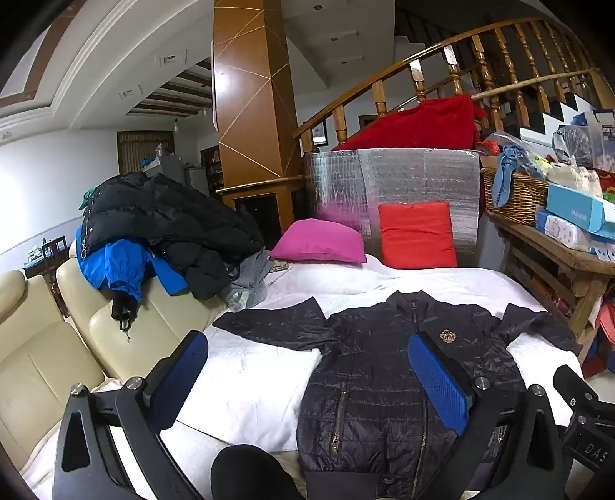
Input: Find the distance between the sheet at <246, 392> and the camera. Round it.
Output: 50 cm.
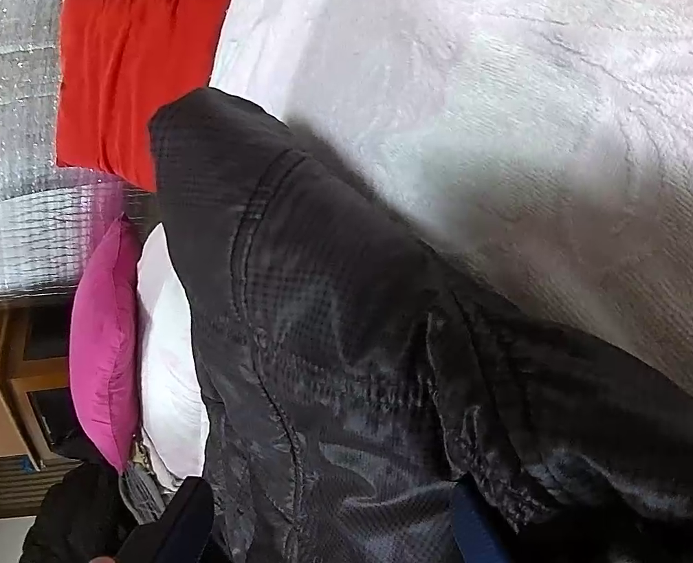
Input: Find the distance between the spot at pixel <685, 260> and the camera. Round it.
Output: 8 cm.
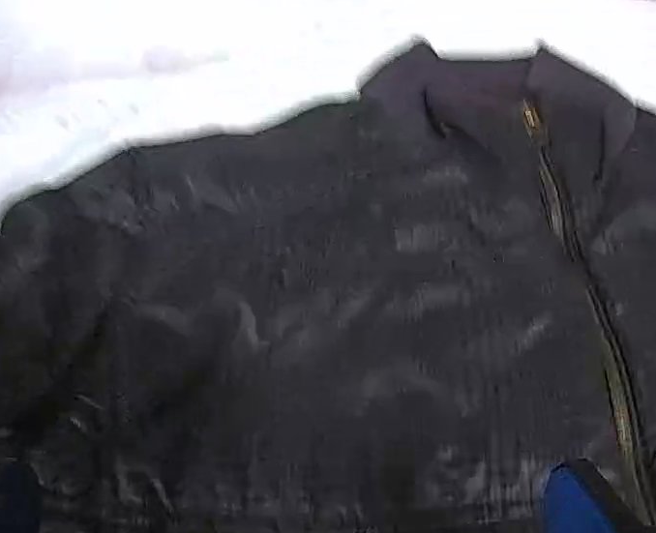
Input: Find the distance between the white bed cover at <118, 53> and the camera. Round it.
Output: 45 cm.
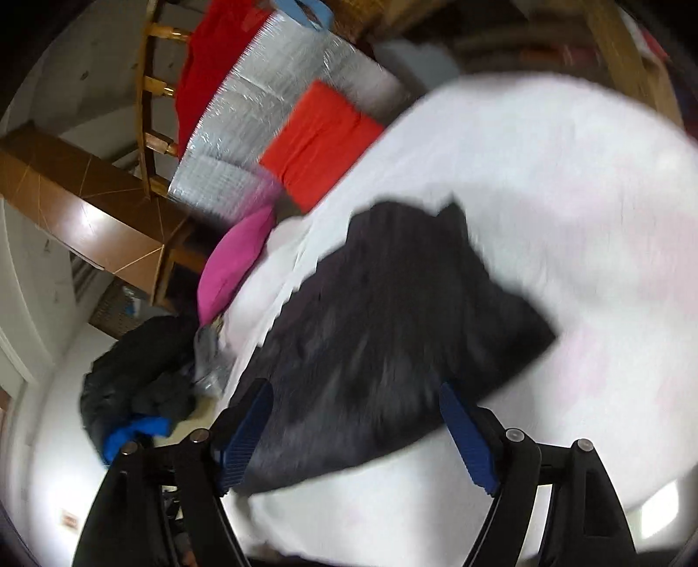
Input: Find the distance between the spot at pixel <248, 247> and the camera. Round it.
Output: 76 cm.
